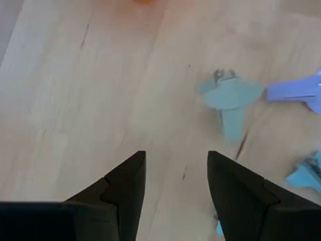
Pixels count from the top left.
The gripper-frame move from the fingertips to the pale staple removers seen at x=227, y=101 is 4cm right, 2cm up and 4cm forward.
